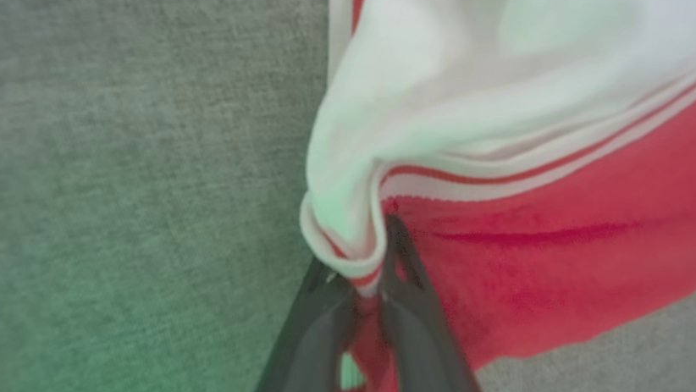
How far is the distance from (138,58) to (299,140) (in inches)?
1.34

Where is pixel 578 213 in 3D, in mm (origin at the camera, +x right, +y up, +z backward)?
(62, -5, -111)

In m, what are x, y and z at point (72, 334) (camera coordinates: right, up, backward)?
(-0.056, -0.028, -0.089)

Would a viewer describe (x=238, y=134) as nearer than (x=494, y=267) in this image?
Yes

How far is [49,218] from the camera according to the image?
8.3cm

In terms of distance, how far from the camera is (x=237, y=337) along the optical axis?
3.79 inches

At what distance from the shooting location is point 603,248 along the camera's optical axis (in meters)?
0.112

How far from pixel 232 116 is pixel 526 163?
0.071 m

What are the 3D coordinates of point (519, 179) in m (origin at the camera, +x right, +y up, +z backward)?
(0.044, 0.004, -0.105)

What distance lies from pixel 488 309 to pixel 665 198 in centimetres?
6.0

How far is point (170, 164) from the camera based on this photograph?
0.278 feet

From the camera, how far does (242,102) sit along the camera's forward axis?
8.4 centimetres

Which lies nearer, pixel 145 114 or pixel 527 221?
pixel 145 114

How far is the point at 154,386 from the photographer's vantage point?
0.096 metres

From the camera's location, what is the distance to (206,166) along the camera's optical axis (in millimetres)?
86

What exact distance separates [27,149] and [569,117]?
116mm

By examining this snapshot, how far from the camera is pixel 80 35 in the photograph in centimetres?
7.7

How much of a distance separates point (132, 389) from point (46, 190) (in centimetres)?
4.6

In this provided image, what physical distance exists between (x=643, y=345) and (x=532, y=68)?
3.89 inches

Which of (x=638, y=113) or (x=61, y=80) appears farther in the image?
(x=638, y=113)

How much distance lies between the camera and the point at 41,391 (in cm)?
9.1
